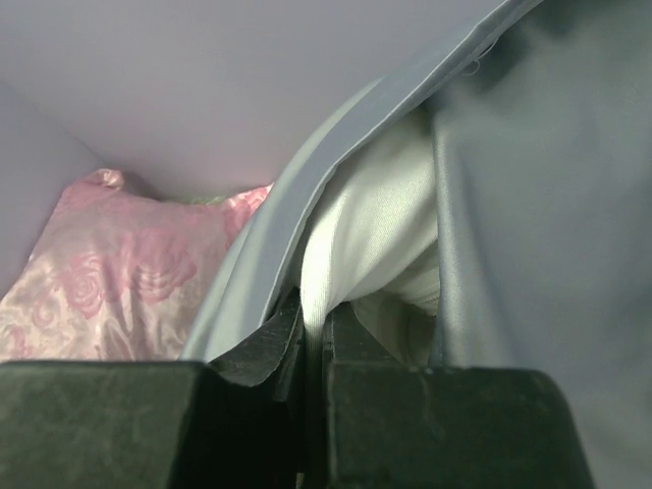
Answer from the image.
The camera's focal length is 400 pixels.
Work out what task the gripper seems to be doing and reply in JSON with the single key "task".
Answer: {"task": "moving white fabric into or out of a grey cover"}
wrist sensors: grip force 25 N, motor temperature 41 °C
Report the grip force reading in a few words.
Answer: 25 N
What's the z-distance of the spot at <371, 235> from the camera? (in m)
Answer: 0.122 metres
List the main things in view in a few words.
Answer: gripper jaws, white fabric, grey cloth cover, pink floral pillow
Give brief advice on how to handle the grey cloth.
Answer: hold its edge gently, avoid snagging loose threads
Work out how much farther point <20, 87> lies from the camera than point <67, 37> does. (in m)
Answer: 0.114 metres
